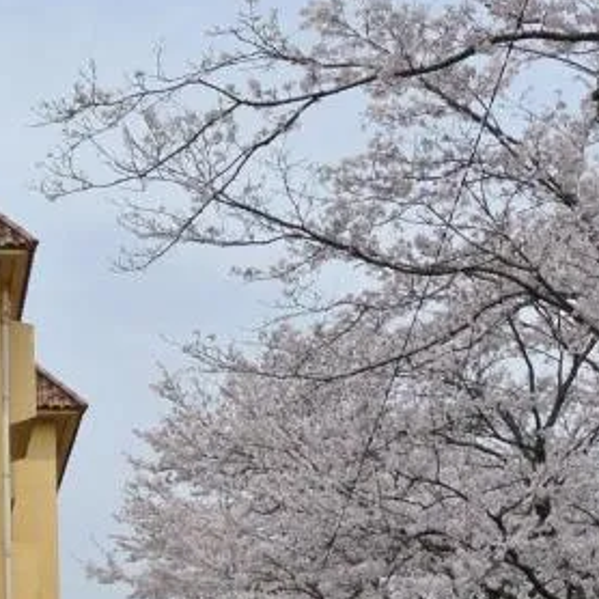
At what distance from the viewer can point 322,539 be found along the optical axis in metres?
17.5

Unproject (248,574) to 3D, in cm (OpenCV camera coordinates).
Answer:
(-57, 311, 1946)

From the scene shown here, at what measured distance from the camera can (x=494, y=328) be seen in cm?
1703

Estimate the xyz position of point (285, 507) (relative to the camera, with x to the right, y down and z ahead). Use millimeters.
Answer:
(-149, 2237, 18539)

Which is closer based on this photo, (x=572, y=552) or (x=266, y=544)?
(x=572, y=552)

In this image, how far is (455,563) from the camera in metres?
15.9

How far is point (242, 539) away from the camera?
20.2 metres

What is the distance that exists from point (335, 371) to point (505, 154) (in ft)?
11.5

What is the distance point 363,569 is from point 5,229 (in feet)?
20.5

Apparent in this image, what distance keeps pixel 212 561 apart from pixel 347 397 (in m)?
6.12

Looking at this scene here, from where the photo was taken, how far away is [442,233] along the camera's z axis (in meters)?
12.8

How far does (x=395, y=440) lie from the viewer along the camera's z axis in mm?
17329

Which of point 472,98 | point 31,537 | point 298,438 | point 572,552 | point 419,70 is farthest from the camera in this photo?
point 31,537

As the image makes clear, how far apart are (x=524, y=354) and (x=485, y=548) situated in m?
2.69

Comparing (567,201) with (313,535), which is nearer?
(567,201)

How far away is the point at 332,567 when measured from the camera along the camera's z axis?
17.4m

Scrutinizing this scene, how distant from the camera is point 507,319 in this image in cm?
1627

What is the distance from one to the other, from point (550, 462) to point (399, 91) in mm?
4621

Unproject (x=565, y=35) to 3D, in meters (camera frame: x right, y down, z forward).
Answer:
(1.67, -1.65, 11.07)

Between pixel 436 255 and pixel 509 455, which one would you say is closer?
pixel 436 255

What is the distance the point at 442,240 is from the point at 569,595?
194 inches

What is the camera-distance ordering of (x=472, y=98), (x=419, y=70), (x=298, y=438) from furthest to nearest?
1. (x=298, y=438)
2. (x=472, y=98)
3. (x=419, y=70)

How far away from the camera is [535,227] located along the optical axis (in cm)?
1408
